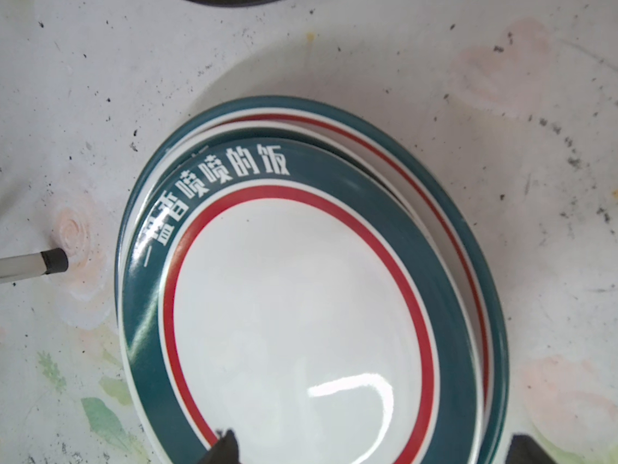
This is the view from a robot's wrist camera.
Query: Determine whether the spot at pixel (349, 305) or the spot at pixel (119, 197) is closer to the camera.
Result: spot at pixel (349, 305)
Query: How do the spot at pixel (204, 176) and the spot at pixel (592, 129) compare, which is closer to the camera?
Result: spot at pixel (592, 129)
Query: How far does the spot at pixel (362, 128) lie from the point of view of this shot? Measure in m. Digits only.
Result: 0.134
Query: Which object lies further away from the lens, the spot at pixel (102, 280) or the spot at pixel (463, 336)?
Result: spot at pixel (102, 280)
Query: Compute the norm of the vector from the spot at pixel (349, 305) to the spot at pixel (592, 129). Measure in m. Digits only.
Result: 0.117
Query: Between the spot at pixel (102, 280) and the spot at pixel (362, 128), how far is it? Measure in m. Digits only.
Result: 0.218
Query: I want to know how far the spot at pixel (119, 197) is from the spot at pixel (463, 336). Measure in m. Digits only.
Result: 0.221
